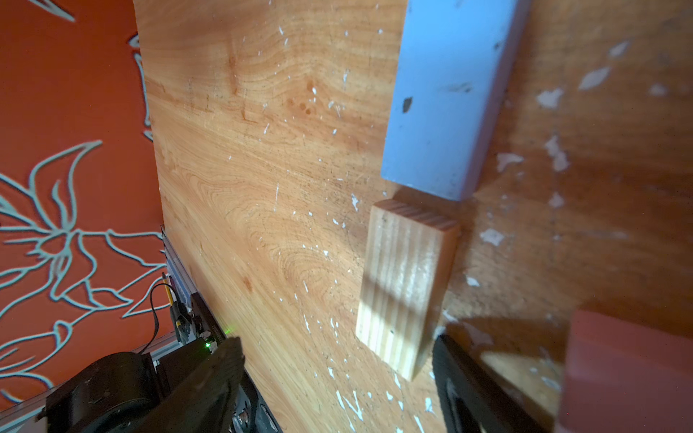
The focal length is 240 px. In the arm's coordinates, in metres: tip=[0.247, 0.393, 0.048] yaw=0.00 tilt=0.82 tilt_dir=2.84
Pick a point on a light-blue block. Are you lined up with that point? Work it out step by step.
Light-blue block: at (460, 36)
Spot straight below the gripper: (366, 330)
Offset right in the image ~ 0.028 m
Offset up in the image ~ 0.099 m
Image right, in the arm's axes = (cos(yaw), sin(yaw)) = (cos(0.00), sin(0.00)) = (1.000, 0.000)
Image up, in the arm's axes = (-sin(yaw), cos(yaw)) = (0.000, 1.000)
Move = offset right * image right + offset up * image up = 0.028 * (1.000, 0.000) + 0.099 * (0.000, 1.000) = (0.028, 0.099) m
Goal = tip + move = (0.247, 0.393) + (0.028, 0.099) = (0.275, 0.492) m
Length of the move = sqrt(0.028**2 + 0.099**2) = 0.103 m
Lined up (within 0.02 m)? 0.103 >= 0.02, so no
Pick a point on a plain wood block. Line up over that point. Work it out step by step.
Plain wood block: at (412, 236)
Spot straight below the gripper: (366, 330)
Offset right in the image ~ 0.019 m
Offset up in the image ~ 0.045 m
Image right, in the arm's axes = (cos(yaw), sin(yaw)) = (cos(0.00), sin(0.00)) = (1.000, 0.000)
Image up, in the arm's axes = (-sin(yaw), cos(yaw)) = (0.000, 1.000)
Move = offset right * image right + offset up * image up = 0.019 * (1.000, 0.000) + 0.045 * (0.000, 1.000) = (0.019, 0.045) m
Goal = tip + move = (0.247, 0.393) + (0.019, 0.045) = (0.266, 0.438) m
Length of the move = sqrt(0.019**2 + 0.045**2) = 0.049 m
Already lined up (within 0.02 m)? 0.049 >= 0.02, so no
